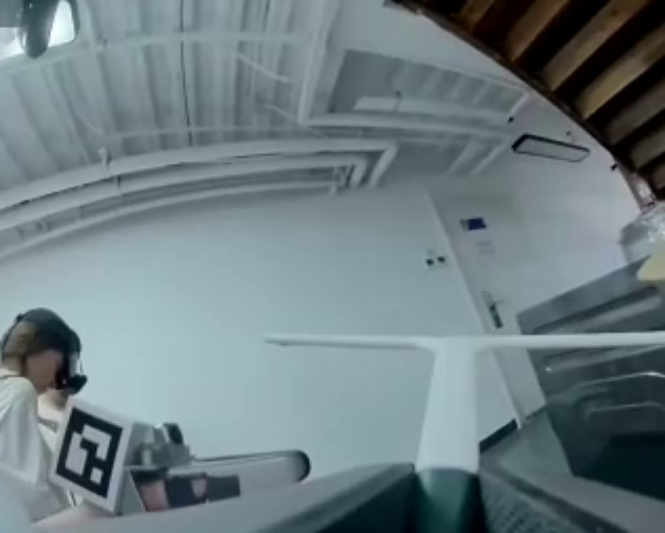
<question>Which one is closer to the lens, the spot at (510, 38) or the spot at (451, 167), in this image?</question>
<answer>The spot at (510, 38), by the look of it.</answer>
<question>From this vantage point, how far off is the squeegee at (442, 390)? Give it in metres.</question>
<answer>0.11m, roughly.</answer>
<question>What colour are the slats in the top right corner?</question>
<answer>The slats are brown.</answer>
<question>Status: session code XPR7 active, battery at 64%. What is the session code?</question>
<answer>XPR7</answer>
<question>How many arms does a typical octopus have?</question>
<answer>Eight arms</answer>
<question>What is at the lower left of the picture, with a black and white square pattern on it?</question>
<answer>It is a white block or panel with a printed square marker on it.</answer>
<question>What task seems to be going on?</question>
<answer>Handling a T-shaped tool, possibly for cleaning</answer>
